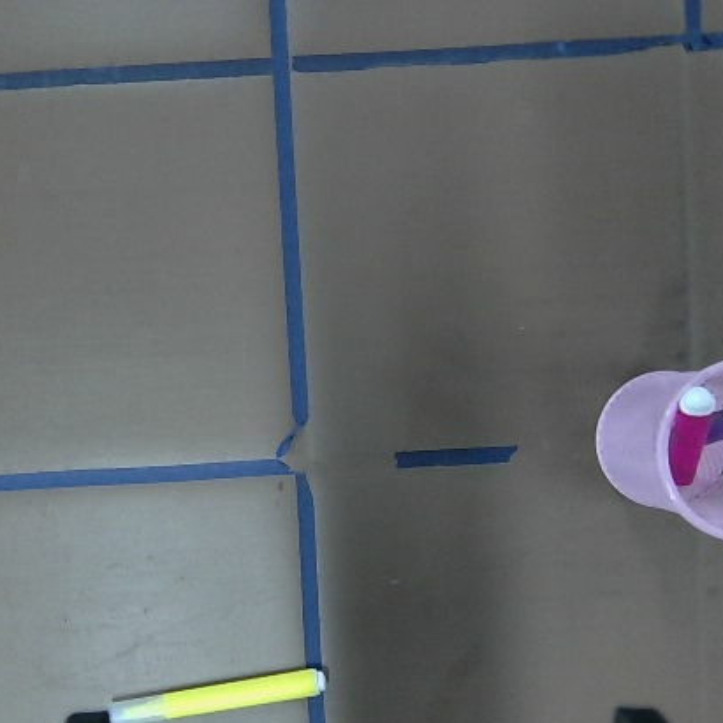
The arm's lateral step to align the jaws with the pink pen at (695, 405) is 17.2cm to the right.
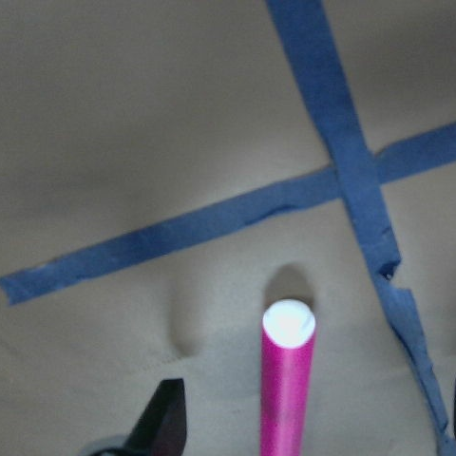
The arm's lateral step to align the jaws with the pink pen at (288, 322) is 1.1cm to the left.
